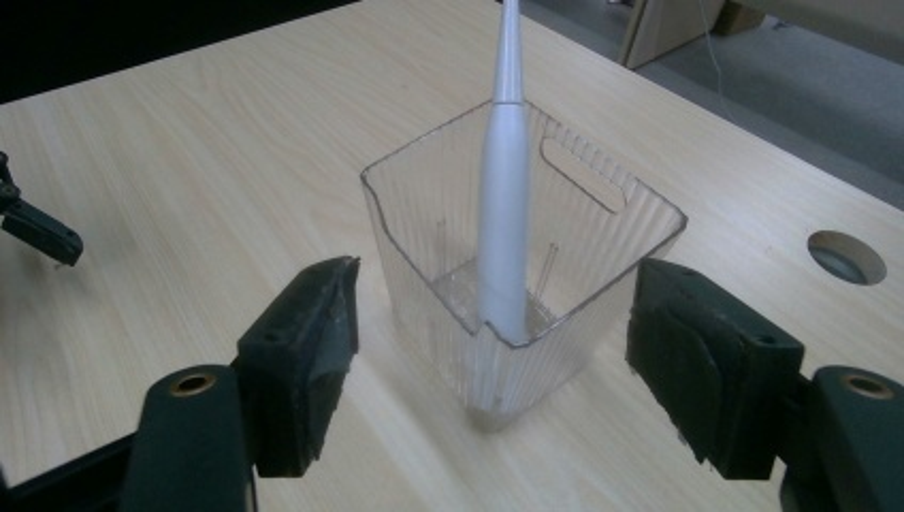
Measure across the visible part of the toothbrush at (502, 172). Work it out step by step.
True span ≈ 1.9 cm
Endpoints: (482, 172), (527, 173)
Span in the image = √((527 - 482)² + (173 - 172)²) = 45 px
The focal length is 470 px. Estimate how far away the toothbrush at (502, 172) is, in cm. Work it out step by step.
Distance = focal length × true span / span in the image = 470 × 1.9 / 45 = 19.8 cm
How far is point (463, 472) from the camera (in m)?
0.23
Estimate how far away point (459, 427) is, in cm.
24.1
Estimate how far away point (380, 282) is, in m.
0.30
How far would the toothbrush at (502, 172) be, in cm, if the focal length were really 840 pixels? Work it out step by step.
Distance = focal length × true span / span in the image = 840 × 1.9 / 45 = 35.5 cm
